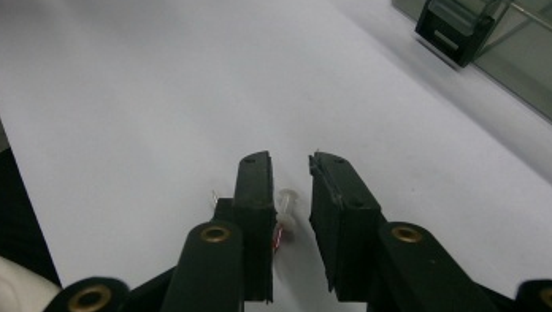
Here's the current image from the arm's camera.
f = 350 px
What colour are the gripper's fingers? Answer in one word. Black
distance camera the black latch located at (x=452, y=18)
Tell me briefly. It's 132 mm away.
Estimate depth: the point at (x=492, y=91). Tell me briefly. 144 mm, roughly.
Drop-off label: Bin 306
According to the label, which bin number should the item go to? The item should go to bin 306.
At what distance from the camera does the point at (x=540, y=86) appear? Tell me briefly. 130 mm.
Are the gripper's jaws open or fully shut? The gripper's jaws are open, with a gap between them.
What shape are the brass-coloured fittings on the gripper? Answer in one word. Round
